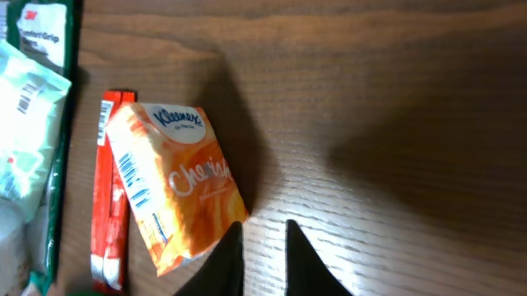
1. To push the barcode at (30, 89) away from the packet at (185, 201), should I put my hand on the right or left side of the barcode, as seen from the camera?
right
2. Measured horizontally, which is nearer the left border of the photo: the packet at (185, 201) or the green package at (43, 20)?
the green package
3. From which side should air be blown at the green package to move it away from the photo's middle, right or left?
right
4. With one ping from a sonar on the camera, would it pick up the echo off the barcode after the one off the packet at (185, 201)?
yes
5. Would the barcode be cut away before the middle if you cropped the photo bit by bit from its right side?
no
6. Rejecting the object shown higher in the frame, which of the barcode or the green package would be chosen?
the barcode
